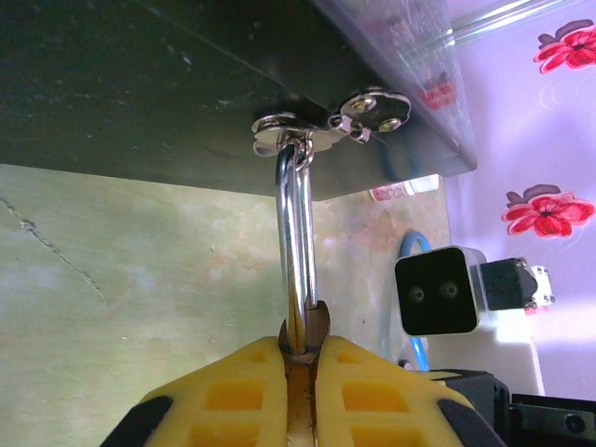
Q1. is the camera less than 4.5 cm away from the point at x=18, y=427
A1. no

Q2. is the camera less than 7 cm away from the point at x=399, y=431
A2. yes

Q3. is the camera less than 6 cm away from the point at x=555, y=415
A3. no

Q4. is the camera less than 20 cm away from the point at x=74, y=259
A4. yes

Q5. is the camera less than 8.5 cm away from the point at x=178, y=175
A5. no

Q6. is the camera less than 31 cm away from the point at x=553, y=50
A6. no

